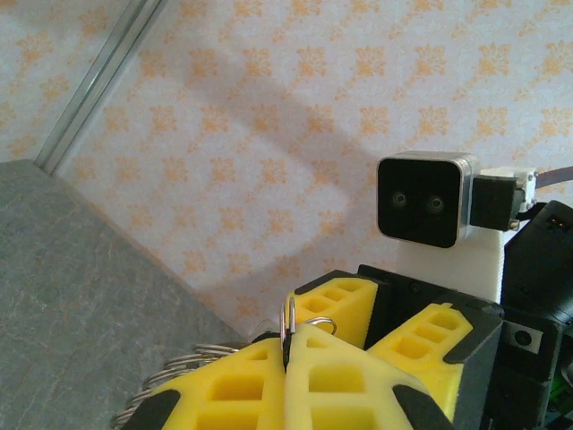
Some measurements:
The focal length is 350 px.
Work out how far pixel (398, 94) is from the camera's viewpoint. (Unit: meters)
Approximately 0.581 m.
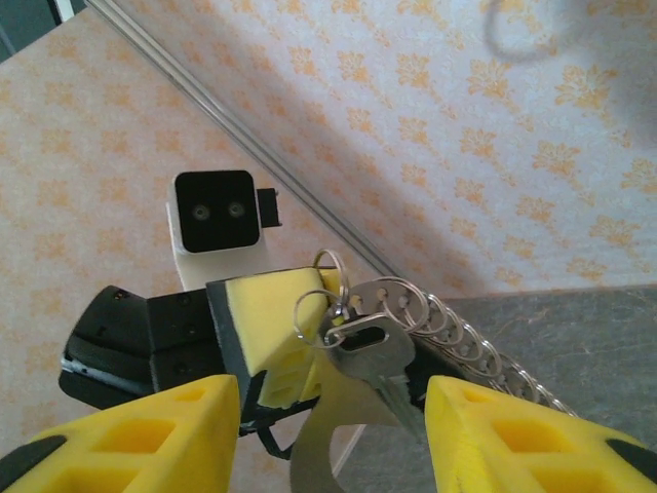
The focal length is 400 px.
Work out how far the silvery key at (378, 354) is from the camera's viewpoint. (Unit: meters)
Approximately 0.123 m.
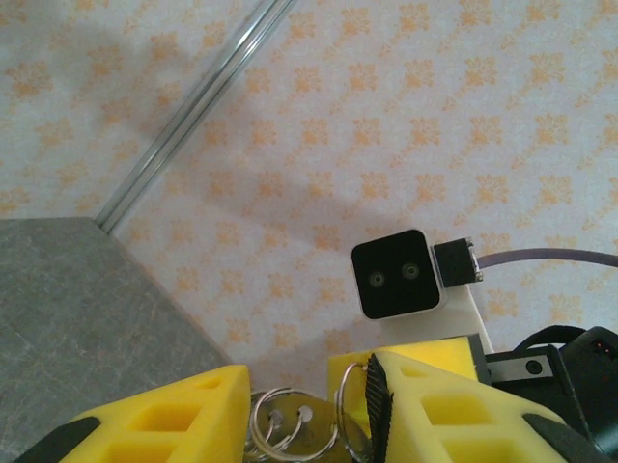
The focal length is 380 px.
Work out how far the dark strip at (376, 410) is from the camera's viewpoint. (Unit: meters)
Approximately 0.085 m.
